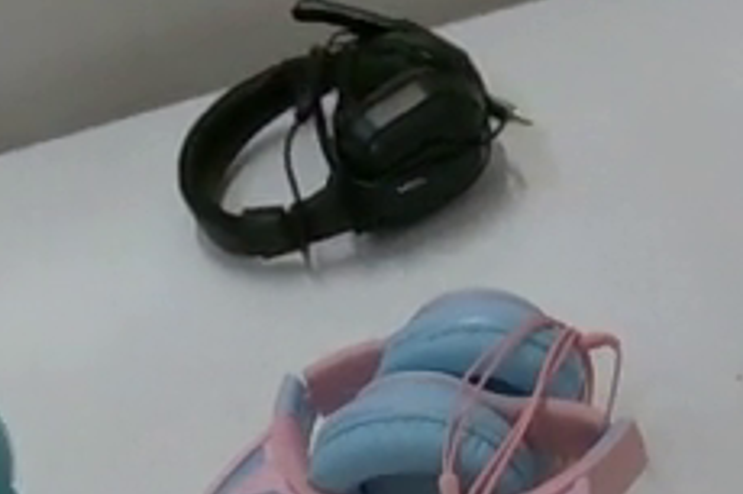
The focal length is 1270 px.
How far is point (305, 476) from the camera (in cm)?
52.5
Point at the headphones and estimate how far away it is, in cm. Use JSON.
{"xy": [405, 117], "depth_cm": 66.1}
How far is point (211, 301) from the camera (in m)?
0.701
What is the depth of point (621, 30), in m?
0.790
